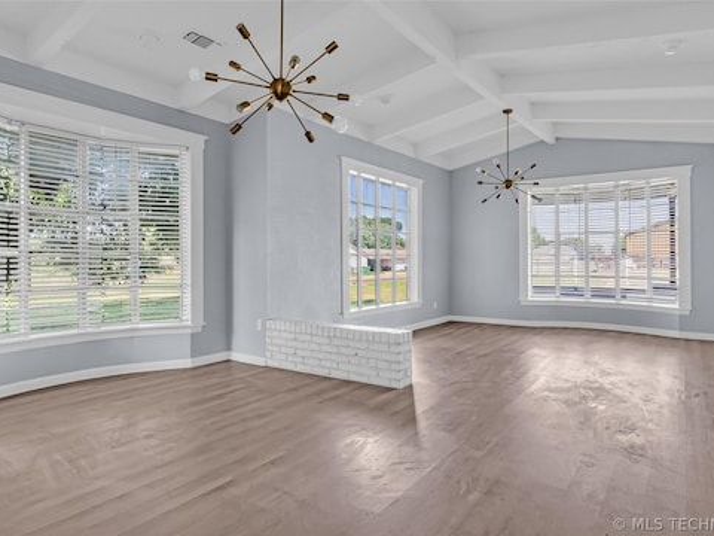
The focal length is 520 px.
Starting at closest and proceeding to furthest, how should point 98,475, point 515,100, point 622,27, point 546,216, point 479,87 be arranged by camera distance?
point 98,475, point 622,27, point 479,87, point 515,100, point 546,216

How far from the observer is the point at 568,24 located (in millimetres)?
4425

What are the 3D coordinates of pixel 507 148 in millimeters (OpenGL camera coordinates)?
(2384, 1886, -8170)

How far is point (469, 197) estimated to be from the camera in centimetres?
922

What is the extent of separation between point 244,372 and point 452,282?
5.00 metres

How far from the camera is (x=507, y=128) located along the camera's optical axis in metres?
7.54

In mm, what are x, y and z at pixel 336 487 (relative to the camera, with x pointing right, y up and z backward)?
(-105, -1179, -2826)

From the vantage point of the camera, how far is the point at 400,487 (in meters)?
2.80

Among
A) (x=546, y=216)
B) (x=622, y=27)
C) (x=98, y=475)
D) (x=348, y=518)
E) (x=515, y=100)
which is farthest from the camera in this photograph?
(x=546, y=216)

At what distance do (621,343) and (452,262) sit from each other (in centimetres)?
329

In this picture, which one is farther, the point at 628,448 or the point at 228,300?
the point at 228,300

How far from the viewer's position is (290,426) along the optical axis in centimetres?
378

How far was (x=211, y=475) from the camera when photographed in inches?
119

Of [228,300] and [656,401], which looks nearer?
[656,401]

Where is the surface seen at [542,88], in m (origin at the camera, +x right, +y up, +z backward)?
(2.06, 1.99, -5.74)

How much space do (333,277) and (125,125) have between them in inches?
113

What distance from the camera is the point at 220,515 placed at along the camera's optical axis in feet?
8.48

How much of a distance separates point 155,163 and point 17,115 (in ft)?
4.14

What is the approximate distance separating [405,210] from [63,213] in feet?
16.1

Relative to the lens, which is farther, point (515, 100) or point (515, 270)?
point (515, 270)

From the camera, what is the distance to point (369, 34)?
15.7 ft

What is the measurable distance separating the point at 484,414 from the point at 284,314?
2.73m

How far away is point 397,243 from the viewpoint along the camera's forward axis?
322 inches
